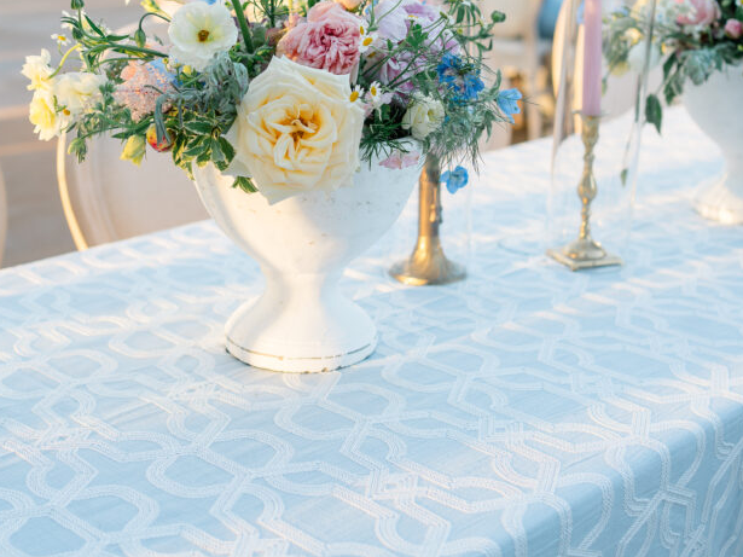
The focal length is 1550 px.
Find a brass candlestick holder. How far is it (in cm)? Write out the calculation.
Location: (586, 195)
Opposite edges: (584, 270), (590, 116)
Apparent size = sqrt((590 - 584)^2 + (270 - 116)^2) = 154 px
Real size ≈ 14.4 cm
Depth = focal length * real size / apparent size = 1550 * 14.4 / 154 = 144.9 cm
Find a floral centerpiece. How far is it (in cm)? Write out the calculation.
Location: (279, 33)
Opposite edges: (64, 24), (491, 36)
Apparent size = sqrt((491 - 64)^2 + (36 - 24)^2) = 427 px
Real size ≈ 32.3 cm
Depth = focal length * real size / apparent size = 1550 * 32.3 / 427 = 117.2 cm
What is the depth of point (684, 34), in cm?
154.2
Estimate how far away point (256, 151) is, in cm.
111.6
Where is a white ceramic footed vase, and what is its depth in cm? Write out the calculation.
Location: (303, 266)
Opposite edges: (277, 367), (360, 164)
Apparent size = sqrt((360 - 277)^2 + (367 - 164)^2) = 219 px
Real size ≈ 17.2 cm
Depth = focal length * real size / apparent size = 1550 * 17.2 / 219 = 121.7 cm
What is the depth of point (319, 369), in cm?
122.4
